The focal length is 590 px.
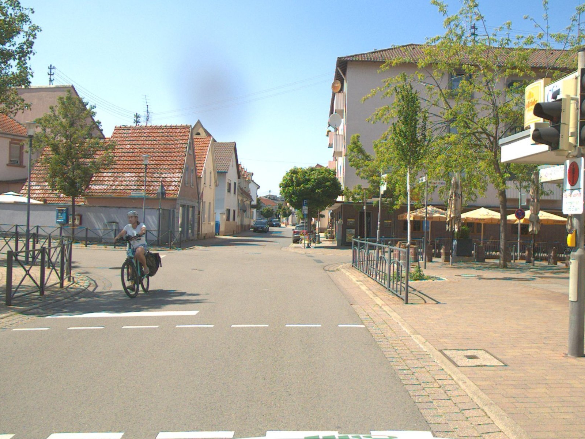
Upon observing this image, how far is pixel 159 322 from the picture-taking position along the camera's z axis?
28.9ft

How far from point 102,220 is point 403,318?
28388mm

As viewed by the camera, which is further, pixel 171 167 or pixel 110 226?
pixel 171 167

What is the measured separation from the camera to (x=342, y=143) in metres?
41.4

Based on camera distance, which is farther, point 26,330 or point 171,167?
point 171,167

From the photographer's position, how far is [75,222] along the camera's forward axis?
111 feet

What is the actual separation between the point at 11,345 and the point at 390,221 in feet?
113

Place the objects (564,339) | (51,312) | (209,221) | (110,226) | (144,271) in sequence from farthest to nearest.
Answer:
(209,221)
(110,226)
(144,271)
(51,312)
(564,339)

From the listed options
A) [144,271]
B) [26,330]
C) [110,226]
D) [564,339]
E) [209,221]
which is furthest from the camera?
[209,221]

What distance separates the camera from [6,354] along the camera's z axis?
6.73 m

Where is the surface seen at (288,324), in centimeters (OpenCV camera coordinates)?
(-5, 143, 848)

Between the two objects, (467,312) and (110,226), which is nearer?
(467,312)

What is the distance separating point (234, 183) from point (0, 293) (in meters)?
53.0

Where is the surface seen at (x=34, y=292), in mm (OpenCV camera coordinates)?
(-5446, 1458, 12748)

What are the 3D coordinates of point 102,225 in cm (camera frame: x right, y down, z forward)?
(-1091, 30, 3447)

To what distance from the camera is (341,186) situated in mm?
41272

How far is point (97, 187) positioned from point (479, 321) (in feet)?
114

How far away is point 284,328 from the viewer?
810cm

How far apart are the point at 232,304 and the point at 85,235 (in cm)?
2620

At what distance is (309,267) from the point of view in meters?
20.6

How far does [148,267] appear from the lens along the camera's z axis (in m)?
13.1

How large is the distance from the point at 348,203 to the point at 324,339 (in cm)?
3275

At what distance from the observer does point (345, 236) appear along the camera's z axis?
4031 cm
